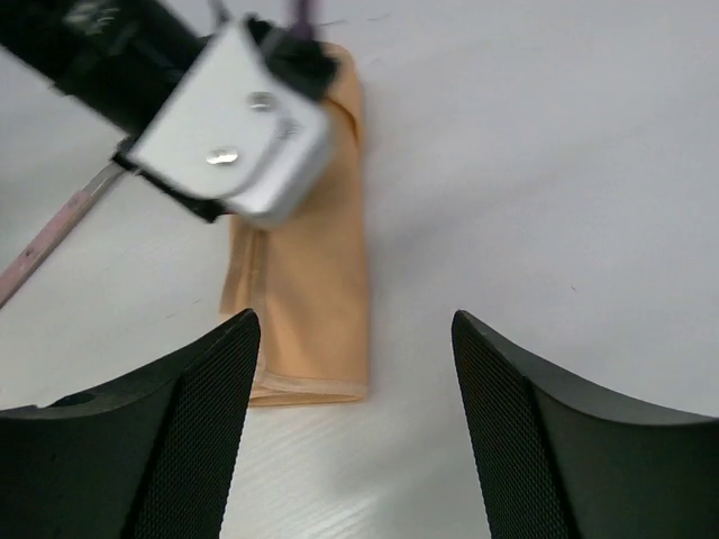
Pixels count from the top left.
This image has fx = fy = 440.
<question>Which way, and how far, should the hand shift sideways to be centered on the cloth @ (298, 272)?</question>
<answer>left: 3.6cm</answer>
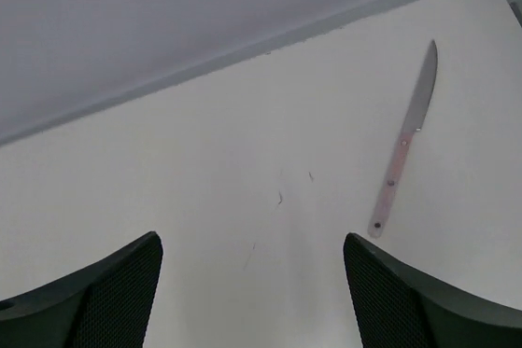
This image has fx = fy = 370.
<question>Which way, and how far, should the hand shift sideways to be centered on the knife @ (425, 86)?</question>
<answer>right: 18.4cm</answer>
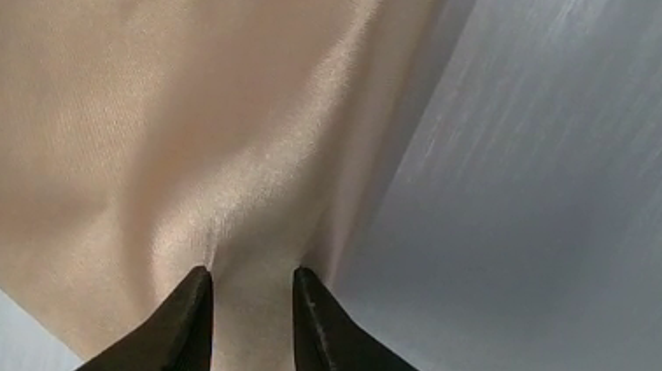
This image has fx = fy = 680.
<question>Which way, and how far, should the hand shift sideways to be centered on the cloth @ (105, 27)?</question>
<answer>left: 3.4cm</answer>
